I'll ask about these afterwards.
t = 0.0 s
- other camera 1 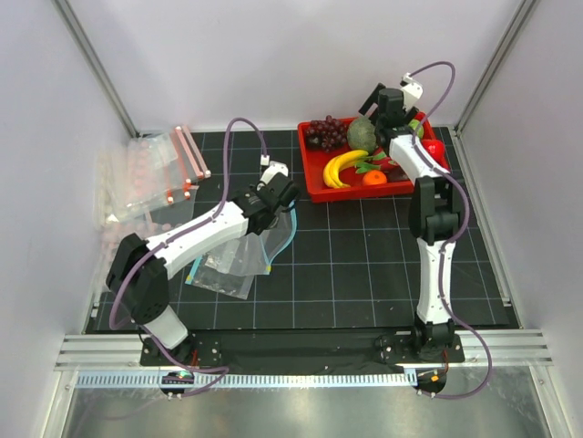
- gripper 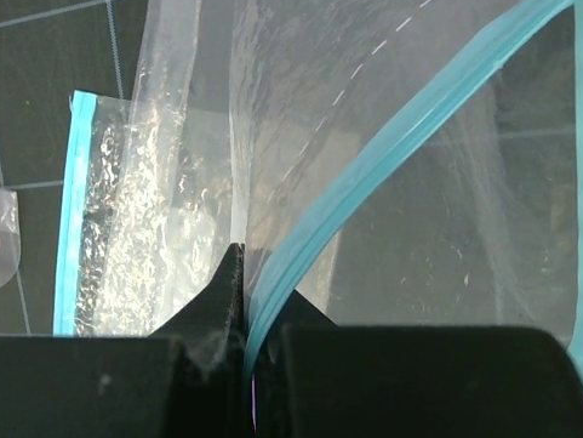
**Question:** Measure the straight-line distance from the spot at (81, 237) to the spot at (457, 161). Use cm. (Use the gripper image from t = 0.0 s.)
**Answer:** 23.7 centimetres

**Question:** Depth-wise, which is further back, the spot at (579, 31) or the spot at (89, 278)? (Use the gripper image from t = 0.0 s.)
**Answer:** the spot at (89, 278)

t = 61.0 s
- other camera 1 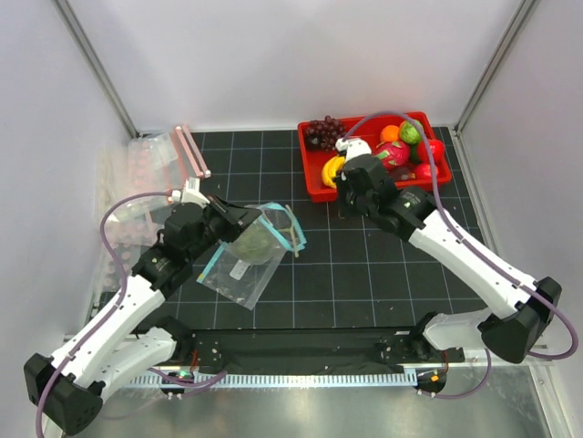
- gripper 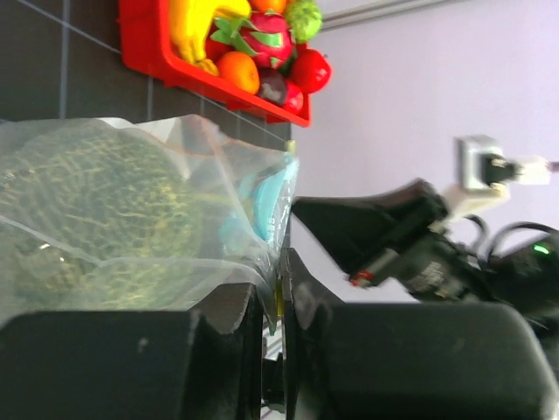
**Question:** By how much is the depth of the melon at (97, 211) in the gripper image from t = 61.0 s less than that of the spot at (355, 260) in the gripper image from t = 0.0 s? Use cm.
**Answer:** 9.6 centimetres

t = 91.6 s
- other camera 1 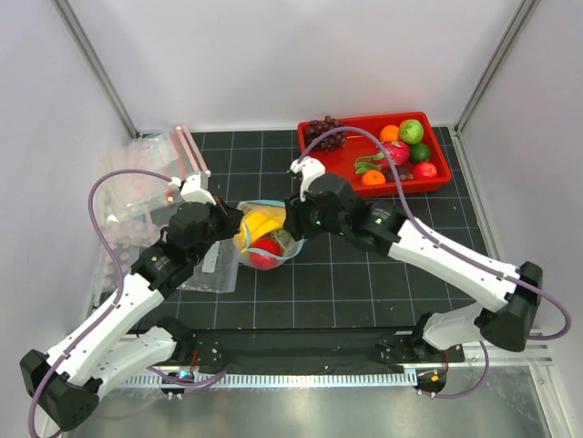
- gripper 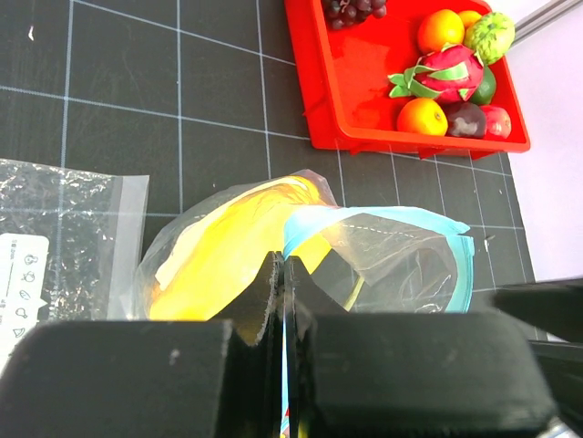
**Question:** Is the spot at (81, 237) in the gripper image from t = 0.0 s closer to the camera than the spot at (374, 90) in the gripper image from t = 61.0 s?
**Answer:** yes

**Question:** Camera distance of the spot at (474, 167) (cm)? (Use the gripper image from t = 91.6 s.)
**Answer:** 66.0 centimetres

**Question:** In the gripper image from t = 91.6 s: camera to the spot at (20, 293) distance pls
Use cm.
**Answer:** 28.0 centimetres

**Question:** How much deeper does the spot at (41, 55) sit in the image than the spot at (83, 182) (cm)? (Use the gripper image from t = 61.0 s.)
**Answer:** 12.0 centimetres

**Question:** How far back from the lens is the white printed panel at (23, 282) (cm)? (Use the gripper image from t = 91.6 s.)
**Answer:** 28.3 centimetres

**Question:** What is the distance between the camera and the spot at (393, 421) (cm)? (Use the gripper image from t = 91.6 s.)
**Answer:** 2.9 centimetres

